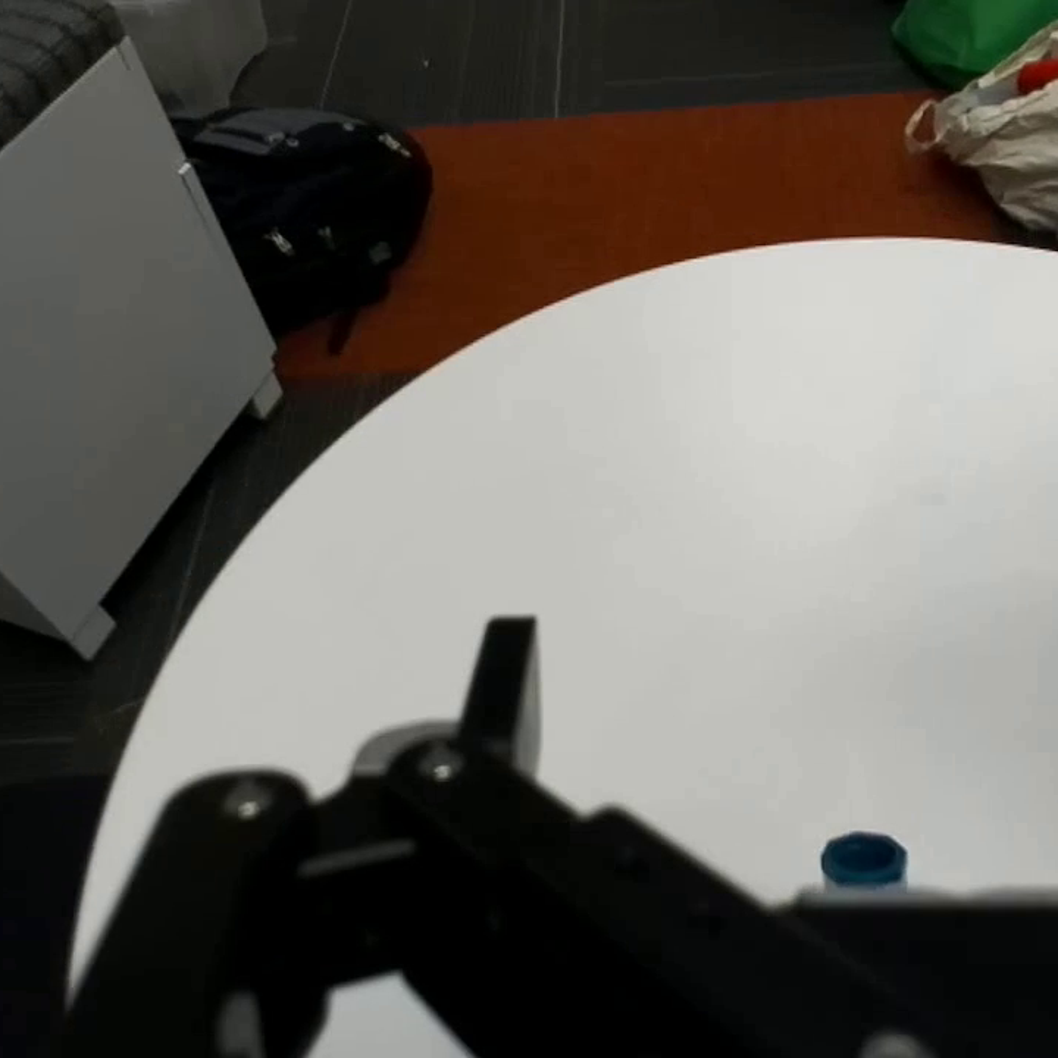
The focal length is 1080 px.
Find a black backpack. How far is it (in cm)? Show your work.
Position in the image: (306, 204)
Endpoints: (284, 108), (375, 302)
Size in pixels = √((375 − 284)² + (302 − 108)²) = 214 px
Real size ≈ 30.0 cm
Depth = focal length × real size ÷ size in pixels = 1080 × 30.0 ÷ 214 = 151.4 cm
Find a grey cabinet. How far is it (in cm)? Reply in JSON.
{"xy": [27, 384], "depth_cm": 107.6}
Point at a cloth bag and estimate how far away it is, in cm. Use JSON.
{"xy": [1048, 119], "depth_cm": 155.5}
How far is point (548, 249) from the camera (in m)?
1.660
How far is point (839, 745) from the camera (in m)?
0.391
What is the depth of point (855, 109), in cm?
182.3
